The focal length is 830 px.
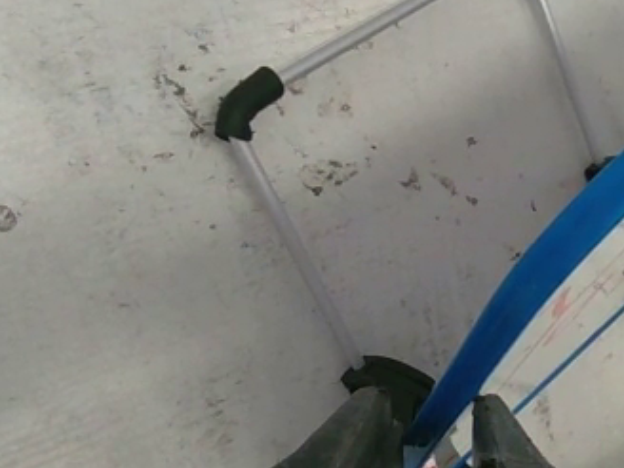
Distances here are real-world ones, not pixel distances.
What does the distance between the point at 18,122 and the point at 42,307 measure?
5.0 cm

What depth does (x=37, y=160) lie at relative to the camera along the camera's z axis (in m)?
0.241

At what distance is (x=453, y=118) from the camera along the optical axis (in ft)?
1.030

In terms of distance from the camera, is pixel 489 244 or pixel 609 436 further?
pixel 609 436

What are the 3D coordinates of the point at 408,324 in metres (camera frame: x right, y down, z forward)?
(0.036, 0.033, 0.302)

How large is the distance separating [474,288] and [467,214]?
0.029m

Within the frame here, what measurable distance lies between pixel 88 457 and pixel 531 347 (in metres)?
0.178

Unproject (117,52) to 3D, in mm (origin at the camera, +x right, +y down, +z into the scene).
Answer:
(-54, -51, 253)

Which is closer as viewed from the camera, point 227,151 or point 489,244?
point 227,151

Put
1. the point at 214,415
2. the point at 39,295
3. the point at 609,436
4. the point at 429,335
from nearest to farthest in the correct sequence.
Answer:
the point at 39,295, the point at 214,415, the point at 429,335, the point at 609,436

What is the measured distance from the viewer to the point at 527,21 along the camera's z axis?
33.4 centimetres

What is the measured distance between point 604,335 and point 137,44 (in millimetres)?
229

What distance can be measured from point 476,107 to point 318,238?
8.7 cm

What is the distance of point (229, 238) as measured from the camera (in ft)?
0.880

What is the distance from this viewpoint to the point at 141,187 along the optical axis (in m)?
0.255

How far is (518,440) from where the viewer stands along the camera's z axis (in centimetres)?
10.9

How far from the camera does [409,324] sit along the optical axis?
0.303 meters

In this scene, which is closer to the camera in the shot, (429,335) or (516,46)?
(429,335)

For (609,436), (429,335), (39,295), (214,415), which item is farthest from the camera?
(609,436)

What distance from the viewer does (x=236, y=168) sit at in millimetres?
270

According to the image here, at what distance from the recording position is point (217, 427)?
0.264 metres

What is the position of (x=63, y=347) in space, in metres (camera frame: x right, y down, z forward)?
(-0.068, 0.032, 0.243)

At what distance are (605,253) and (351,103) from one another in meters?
0.144
